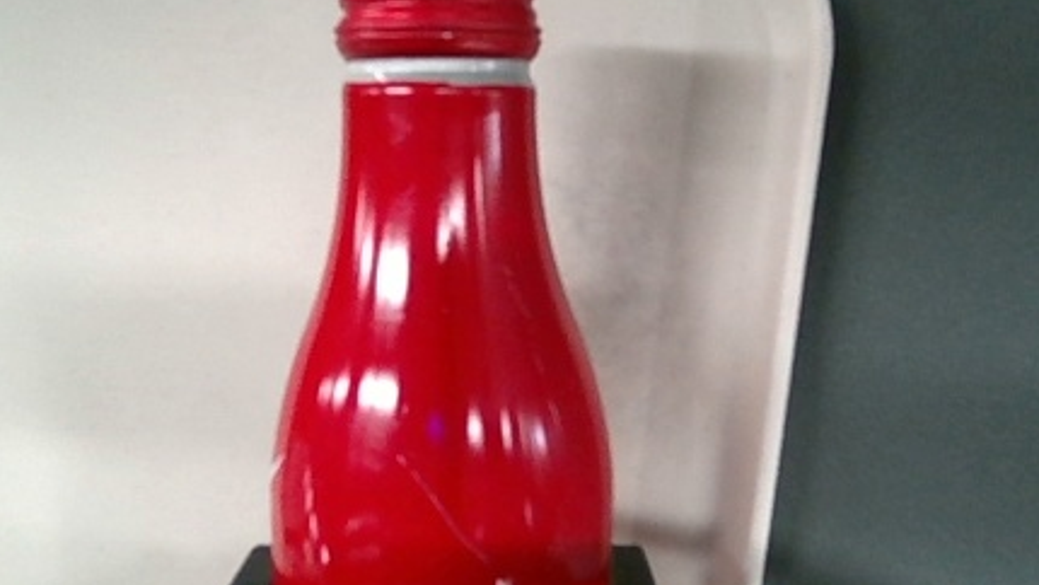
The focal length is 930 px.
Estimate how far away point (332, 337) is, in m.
0.119
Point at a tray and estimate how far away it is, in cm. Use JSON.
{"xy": [25, 78], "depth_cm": 21.7}
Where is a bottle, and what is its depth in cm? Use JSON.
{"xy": [443, 475], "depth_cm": 11.2}
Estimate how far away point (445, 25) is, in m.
0.113
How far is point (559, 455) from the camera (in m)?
0.118
